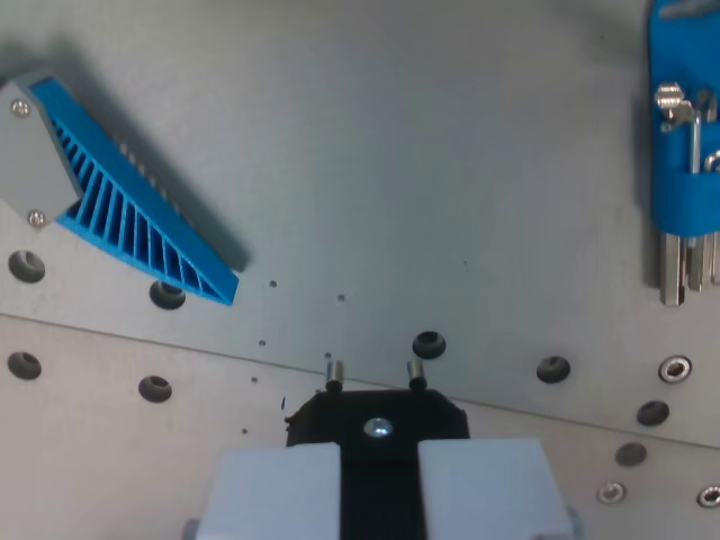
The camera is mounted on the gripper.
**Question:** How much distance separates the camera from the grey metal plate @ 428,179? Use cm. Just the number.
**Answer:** 32.6

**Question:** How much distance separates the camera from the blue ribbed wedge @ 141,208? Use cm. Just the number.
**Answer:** 29.8

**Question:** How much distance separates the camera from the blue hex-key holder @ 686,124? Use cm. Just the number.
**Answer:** 29.2

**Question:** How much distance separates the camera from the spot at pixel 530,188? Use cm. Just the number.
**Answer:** 32.8

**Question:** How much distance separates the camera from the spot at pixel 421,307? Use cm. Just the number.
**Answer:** 35.5

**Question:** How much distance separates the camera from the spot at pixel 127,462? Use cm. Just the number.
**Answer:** 40.0

